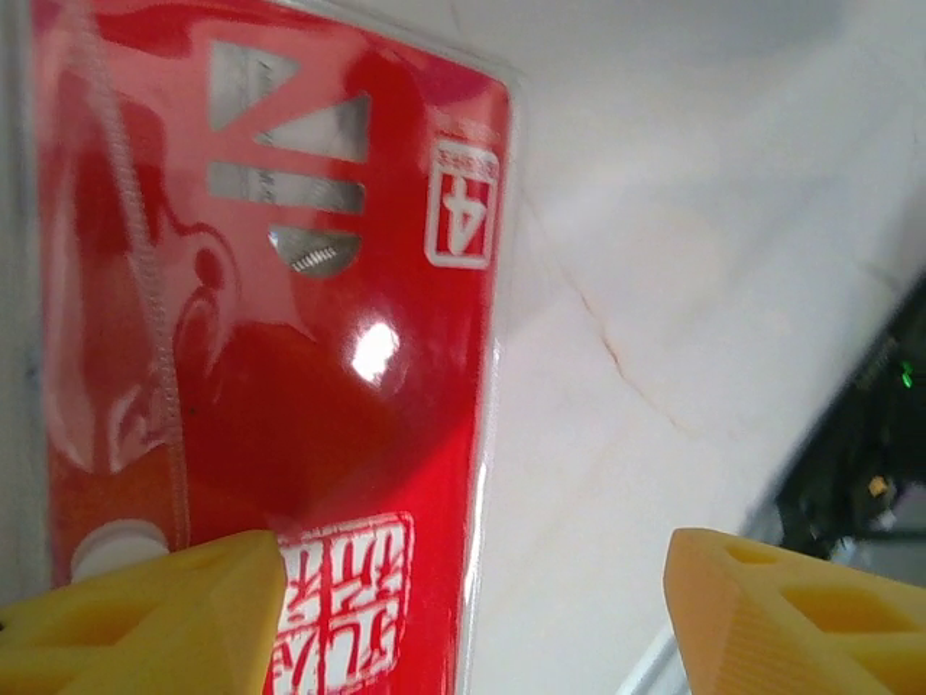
**What's the distance from the claw tips to the glossy red plastic packet?**
Roughly 5.0 centimetres.

